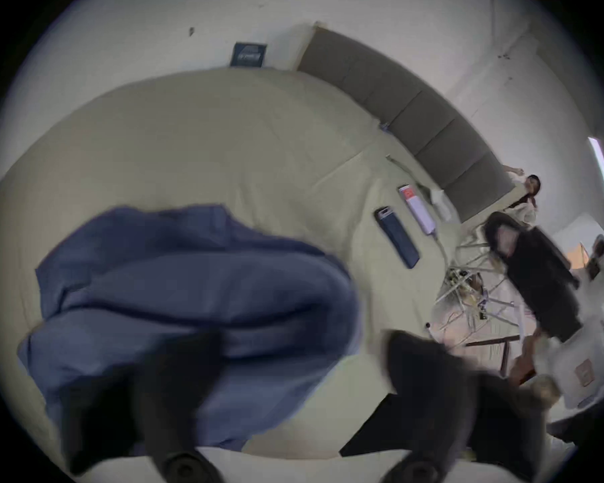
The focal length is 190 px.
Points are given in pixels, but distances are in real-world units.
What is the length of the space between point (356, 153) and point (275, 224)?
1.107ft

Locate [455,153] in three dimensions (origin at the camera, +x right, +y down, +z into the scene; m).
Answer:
(0.549, -0.324, 0.491)

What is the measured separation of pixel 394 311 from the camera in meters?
0.299

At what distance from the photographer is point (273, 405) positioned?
138 millimetres

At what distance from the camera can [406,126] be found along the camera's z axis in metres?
0.575

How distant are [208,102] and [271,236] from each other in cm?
39.6

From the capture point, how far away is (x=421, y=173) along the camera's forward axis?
22.88 inches

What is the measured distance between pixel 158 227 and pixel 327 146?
396 millimetres

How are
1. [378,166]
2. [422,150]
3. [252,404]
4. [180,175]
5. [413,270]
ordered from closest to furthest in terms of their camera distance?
[252,404], [180,175], [413,270], [378,166], [422,150]

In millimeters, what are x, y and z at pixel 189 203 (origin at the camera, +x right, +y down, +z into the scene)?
(-158, -54, 234)

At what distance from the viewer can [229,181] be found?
274mm

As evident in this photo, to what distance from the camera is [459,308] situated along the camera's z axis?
3.557 feet

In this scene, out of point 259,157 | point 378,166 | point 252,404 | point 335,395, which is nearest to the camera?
point 252,404

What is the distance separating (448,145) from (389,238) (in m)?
0.504

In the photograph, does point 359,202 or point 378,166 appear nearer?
point 359,202

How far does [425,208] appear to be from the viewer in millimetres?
508

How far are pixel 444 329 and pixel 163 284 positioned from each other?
152.9cm

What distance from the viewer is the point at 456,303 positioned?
1.110 metres

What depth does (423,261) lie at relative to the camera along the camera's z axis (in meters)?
0.402

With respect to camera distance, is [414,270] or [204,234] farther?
[414,270]

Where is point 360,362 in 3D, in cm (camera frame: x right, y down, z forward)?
(8.6, 17.8, 23.4)

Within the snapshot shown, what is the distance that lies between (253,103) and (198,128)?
0.186 metres

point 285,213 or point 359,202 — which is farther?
point 359,202
